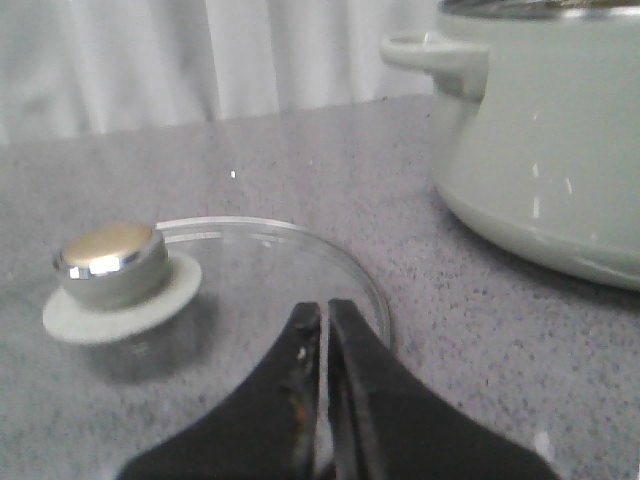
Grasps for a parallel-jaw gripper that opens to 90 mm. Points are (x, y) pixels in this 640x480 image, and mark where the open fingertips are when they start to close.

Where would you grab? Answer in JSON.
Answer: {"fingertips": [[65, 354], [189, 251]]}

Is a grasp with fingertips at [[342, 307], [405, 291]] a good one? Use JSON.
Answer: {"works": true}

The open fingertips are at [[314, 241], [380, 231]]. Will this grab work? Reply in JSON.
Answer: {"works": false, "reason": "misses"}

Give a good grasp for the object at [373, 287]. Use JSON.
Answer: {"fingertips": [[345, 294], [392, 285]]}

